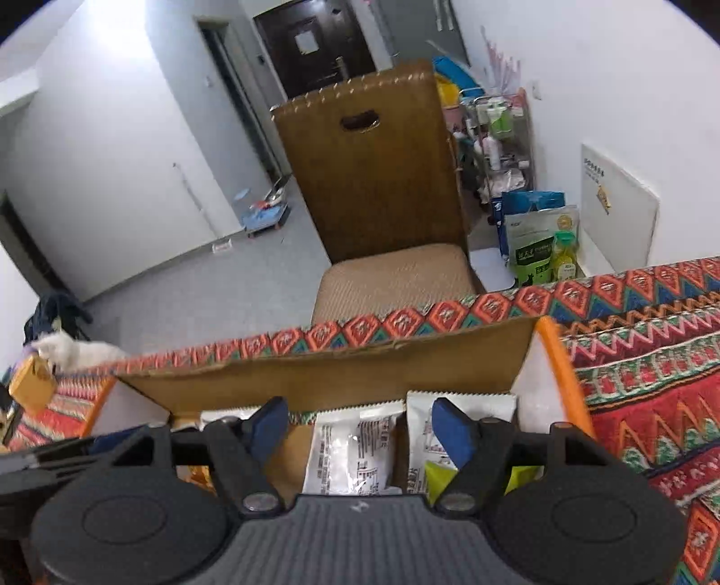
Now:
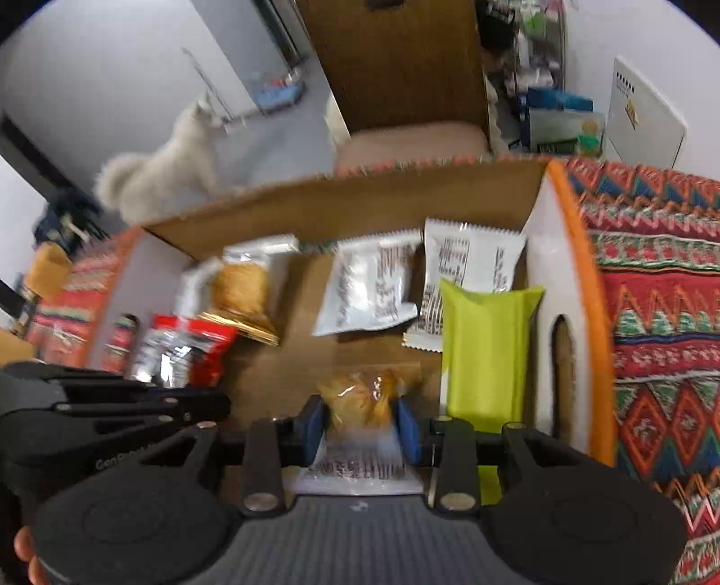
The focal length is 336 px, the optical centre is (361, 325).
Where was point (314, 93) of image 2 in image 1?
[299, 214]
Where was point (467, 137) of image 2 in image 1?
[447, 259]
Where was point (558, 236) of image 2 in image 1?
[553, 405]
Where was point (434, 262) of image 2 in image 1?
[418, 441]
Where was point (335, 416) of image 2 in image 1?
out of view
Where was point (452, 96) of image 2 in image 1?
[429, 216]
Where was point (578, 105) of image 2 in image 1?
[550, 202]
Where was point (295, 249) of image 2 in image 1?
hidden
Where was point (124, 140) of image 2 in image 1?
[116, 250]
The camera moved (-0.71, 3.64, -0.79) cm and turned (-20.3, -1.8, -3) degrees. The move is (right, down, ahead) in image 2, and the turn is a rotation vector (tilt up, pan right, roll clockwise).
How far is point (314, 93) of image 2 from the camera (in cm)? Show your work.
Same point in image 1: (299, 214)
Lens distortion: too large to triangulate
Depth ≈ 205.0 cm
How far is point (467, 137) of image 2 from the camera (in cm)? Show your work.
Same point in image 1: (447, 259)
Lens distortion: too large to triangulate
Depth ≈ 65.9 cm
